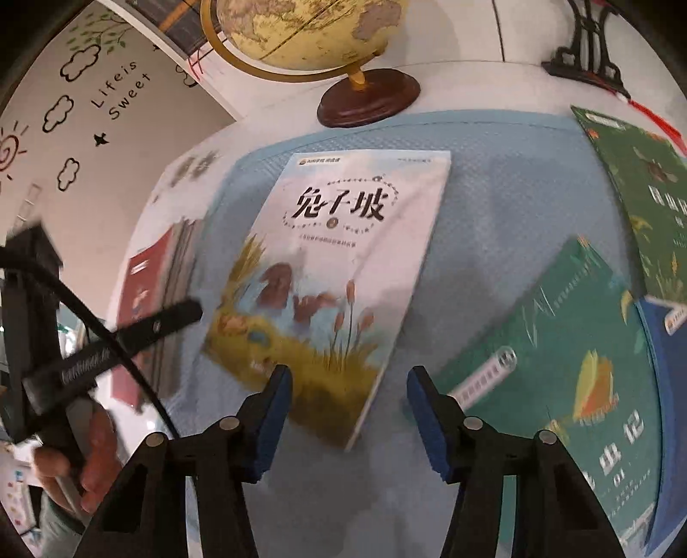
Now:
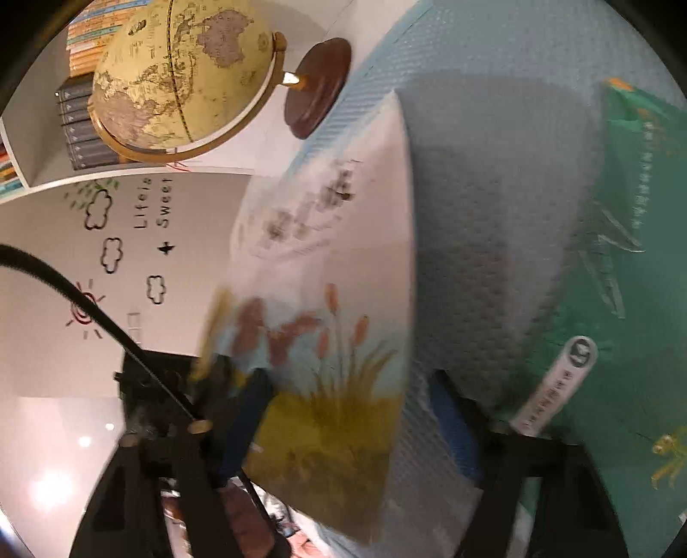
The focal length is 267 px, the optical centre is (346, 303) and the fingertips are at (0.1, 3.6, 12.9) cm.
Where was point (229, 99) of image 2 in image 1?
[325, 56]
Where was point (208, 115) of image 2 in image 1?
[301, 53]
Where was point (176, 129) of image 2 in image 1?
[272, 40]
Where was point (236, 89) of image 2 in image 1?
[336, 55]
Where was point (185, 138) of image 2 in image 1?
[263, 53]
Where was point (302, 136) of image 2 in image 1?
[326, 123]
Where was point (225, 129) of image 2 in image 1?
[292, 73]
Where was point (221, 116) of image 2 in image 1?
[305, 61]
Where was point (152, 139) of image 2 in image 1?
[247, 29]
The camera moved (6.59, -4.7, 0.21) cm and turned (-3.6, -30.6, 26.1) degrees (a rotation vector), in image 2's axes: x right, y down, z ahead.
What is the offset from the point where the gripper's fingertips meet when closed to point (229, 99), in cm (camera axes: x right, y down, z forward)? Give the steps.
In image 1: (325, 56)
Lens distortion: too large to triangulate
Estimated depth ≈ 16.0 cm
Right of the camera ≈ -9.9 cm
Down from the camera ≈ -17.3 cm
From the fingertips = (right, down, depth) − fingertips = (-9.9, -17.3, 16.0) − (0.1, 3.6, 12.9) = (-10.0, -20.9, 3.1) cm
Between the fingers? no
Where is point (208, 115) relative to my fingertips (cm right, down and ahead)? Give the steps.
In image 1: (301, 53)
Lens distortion: too large to triangulate
Estimated depth ≈ 16.3 cm
Right of the camera ≈ -11.7 cm
Down from the camera ≈ -16.1 cm
From the fingertips = (right, down, depth) − fingertips = (-11.7, -16.1, 16.3) − (0.1, 3.6, 12.9) = (-11.8, -19.7, 3.4) cm
Between the fingers? no
